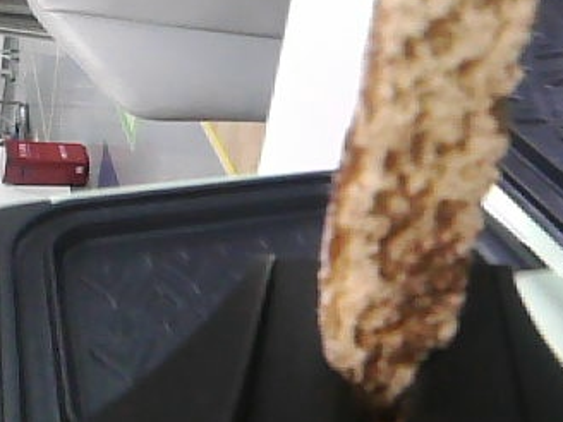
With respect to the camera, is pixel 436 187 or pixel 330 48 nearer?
pixel 436 187

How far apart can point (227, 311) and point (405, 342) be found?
0.021 m

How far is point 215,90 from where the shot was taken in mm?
1212

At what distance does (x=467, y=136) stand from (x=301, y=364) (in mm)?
32

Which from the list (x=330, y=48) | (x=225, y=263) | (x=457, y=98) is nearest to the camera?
(x=457, y=98)

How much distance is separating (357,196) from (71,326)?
187 millimetres

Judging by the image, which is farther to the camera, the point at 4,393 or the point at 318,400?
the point at 4,393

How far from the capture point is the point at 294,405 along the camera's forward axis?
0.088 metres

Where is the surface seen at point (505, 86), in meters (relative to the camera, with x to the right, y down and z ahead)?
(0.021, -0.011, 0.076)

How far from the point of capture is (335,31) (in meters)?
0.585

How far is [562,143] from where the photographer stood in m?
0.273

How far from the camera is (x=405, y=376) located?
93mm

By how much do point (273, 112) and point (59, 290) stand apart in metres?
0.440

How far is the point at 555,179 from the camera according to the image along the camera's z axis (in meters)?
0.276

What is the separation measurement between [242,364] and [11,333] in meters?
0.172

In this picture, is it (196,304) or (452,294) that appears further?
(196,304)

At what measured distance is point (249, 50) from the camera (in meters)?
1.239

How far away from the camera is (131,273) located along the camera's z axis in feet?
0.916

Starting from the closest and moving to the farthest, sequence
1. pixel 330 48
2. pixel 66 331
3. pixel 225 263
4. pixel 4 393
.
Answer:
pixel 4 393 → pixel 66 331 → pixel 225 263 → pixel 330 48

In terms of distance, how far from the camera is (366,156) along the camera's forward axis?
81 millimetres

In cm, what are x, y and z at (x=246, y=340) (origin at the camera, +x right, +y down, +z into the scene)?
(-0.4, 1.4, 9.2)

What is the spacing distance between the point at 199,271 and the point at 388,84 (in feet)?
0.693

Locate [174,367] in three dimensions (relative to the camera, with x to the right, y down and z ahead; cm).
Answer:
(-1.0, 1.5, 8.8)
